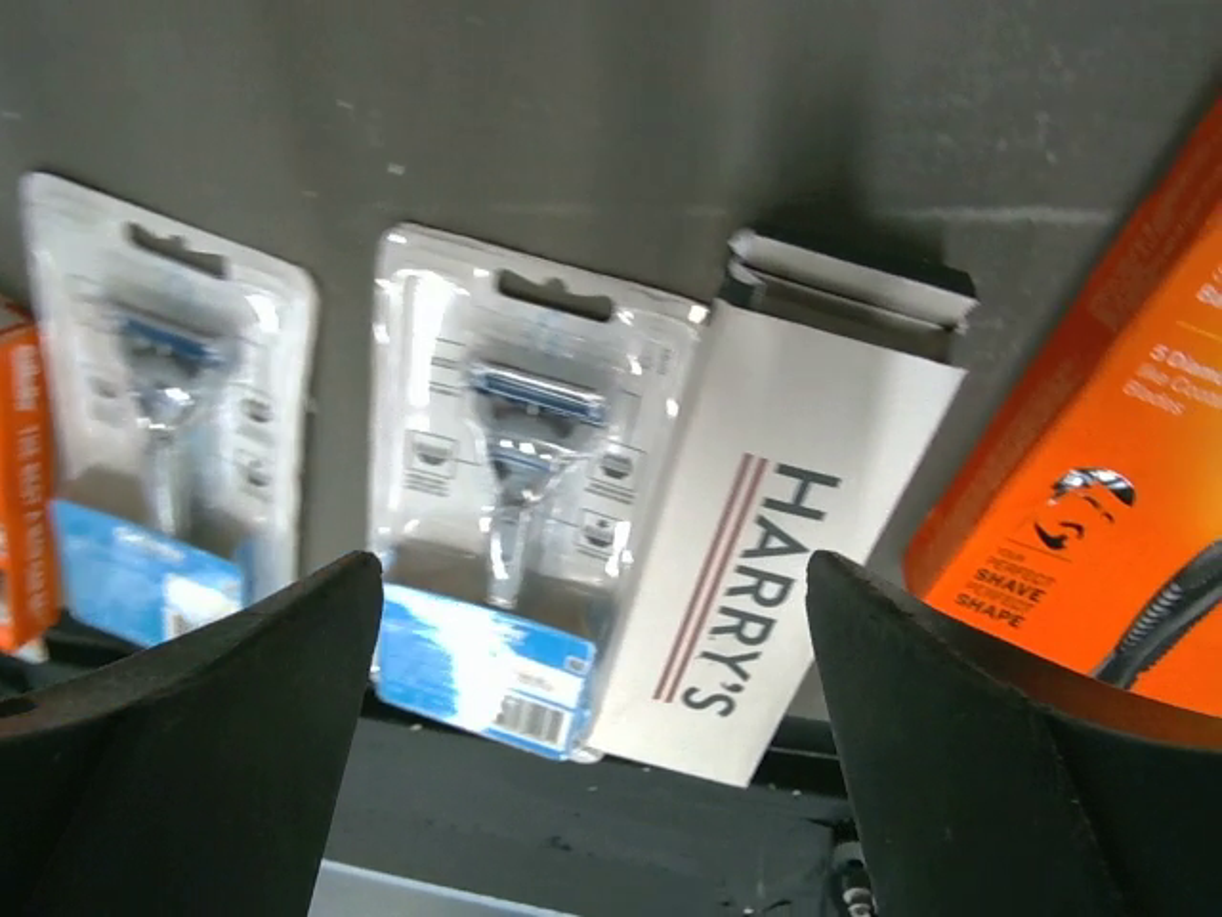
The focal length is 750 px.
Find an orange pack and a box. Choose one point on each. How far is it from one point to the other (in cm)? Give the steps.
Orange pack: pixel (27, 545), depth ≈ 31.1 cm
Box: pixel (812, 421), depth ≈ 17.9 cm
Difference across the image ≈ 29.7 cm
Depth difference = 31.1 − 17.9 = 13.2 cm
Distance = √(difference across the image² + depth difference²) = √(29.7² + 13.2²) = 32.5 cm
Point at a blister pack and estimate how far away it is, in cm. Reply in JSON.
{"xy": [531, 373], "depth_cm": 22.4}
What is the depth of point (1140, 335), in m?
0.16
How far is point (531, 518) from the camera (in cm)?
25.1
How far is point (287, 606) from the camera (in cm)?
11.0
